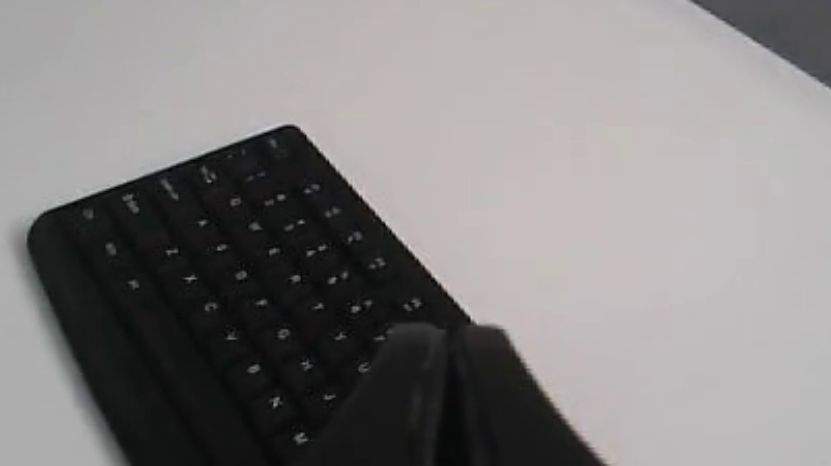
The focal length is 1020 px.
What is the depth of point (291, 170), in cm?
50.2
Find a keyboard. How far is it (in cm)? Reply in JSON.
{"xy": [220, 268], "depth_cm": 45.0}
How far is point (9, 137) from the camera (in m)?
0.526
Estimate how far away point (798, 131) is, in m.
0.617
